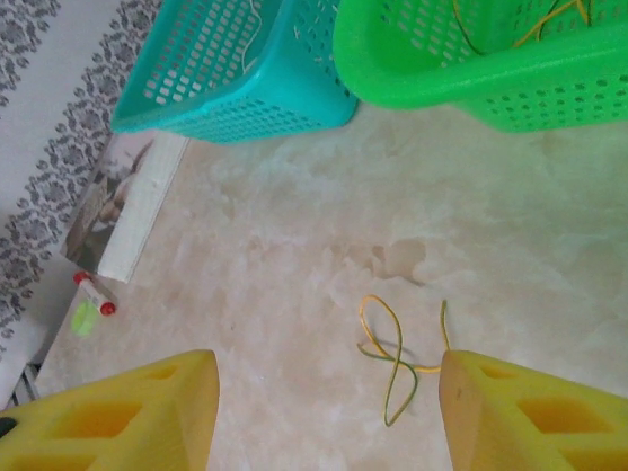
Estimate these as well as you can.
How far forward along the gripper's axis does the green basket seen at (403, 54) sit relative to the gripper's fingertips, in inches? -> 6.8
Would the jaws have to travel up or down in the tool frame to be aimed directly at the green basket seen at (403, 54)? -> up
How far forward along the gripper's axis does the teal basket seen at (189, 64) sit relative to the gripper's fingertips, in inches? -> 16.4
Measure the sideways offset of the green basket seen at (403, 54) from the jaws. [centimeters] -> 3.9 to the right
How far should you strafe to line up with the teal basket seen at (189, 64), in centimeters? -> 14.4 to the left
